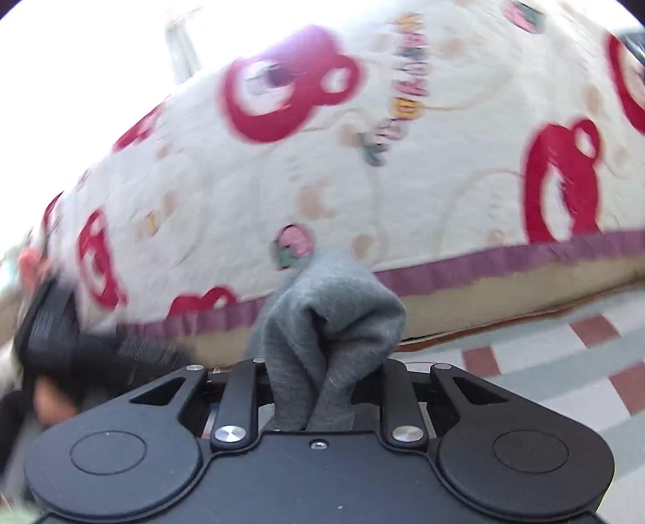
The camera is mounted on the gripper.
The estimated depth of the spot at pixel (300, 131) from the camera is 38.2 cm.
The distance from the spot at pixel (498, 216) to the spot at pixel (382, 173) is 16.6 cm.
The range from the camera to the spot at pixel (292, 351) is 8.9 cm.
The distance between the camera and the spot at pixel (498, 216) comes out to 33.4 cm.
